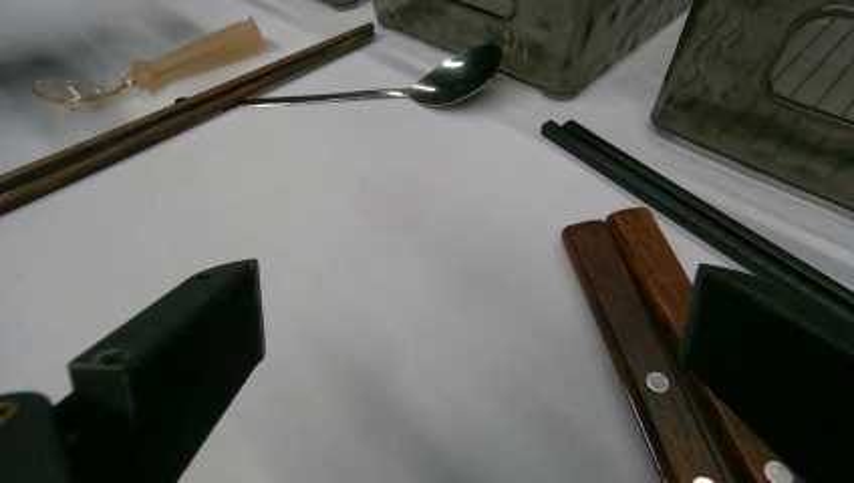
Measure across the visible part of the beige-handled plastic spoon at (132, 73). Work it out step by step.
True size ≈ 13.5 cm
Opposite edges: (48, 98), (261, 36)
Size in the image = √((261 - 48)² + (98 - 36)²) = 222 px
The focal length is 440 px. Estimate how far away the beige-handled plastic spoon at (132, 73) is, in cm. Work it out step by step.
Depth = focal length × true size / size in the image = 440 × 13.5 / 222 = 26.8 cm
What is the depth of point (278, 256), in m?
0.17
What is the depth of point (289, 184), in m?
0.20
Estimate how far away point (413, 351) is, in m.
0.14
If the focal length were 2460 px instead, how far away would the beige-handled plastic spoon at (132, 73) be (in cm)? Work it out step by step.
Depth = focal length × true size / size in the image = 2460 × 13.5 / 222 = 149.6 cm
